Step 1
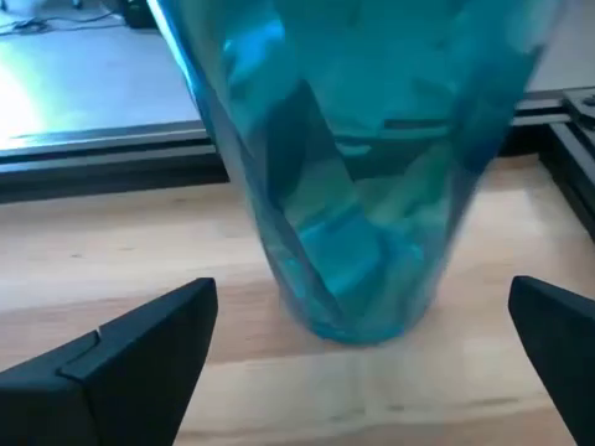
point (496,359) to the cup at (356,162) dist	10.2 cm
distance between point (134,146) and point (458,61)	18.5 cm
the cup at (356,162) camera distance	8.1 cm
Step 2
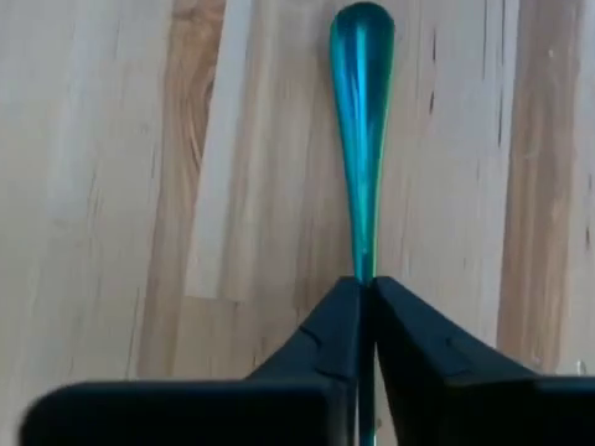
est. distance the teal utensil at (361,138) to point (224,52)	3.9 cm
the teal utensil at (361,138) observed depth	9.1 cm
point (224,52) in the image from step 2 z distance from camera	9.9 cm
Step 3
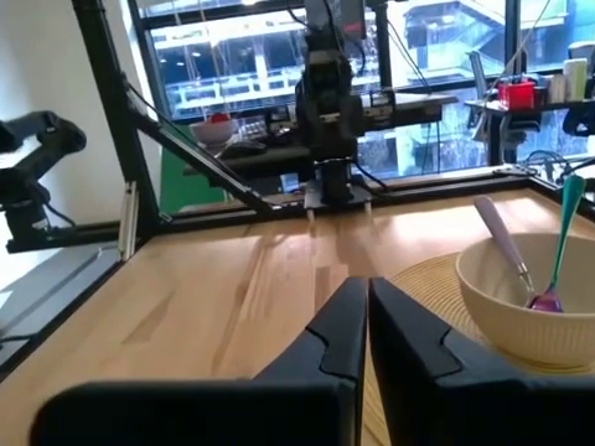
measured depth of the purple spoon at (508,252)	36.1 cm
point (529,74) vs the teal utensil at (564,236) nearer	The teal utensil at (564,236)
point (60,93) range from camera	294.7 cm
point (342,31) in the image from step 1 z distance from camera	6.2 cm
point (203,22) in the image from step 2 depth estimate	9.9 cm
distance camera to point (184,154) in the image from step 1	20.4 cm
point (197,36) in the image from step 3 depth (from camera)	340.2 cm
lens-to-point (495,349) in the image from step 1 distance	14.0 cm
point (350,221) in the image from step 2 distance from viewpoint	9.5 cm
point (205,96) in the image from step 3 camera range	356.5 cm
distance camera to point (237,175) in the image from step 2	9.7 cm
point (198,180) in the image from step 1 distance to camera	21.4 cm
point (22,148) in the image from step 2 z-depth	10.2 cm
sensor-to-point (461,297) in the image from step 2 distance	9.2 cm
